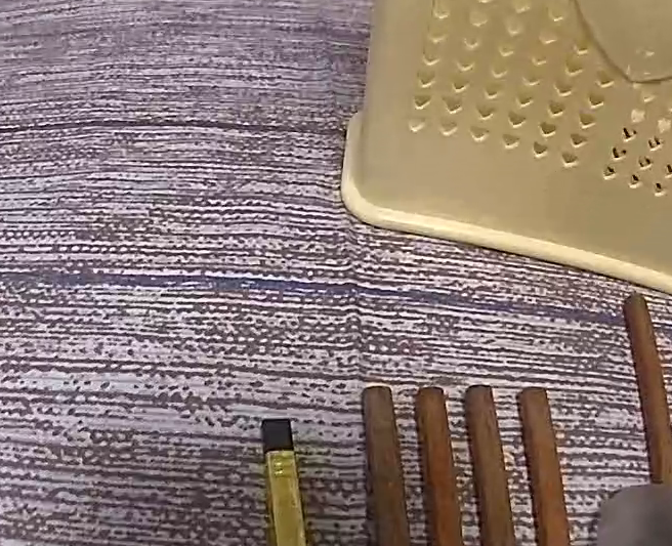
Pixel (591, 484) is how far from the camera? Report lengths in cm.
14.5cm.
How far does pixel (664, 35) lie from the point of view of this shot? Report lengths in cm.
13.3cm.
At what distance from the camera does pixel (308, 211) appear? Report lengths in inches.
7.7in.
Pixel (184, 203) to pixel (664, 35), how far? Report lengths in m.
0.146m.
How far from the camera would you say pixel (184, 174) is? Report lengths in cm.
20.2cm.
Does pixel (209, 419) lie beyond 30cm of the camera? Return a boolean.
False
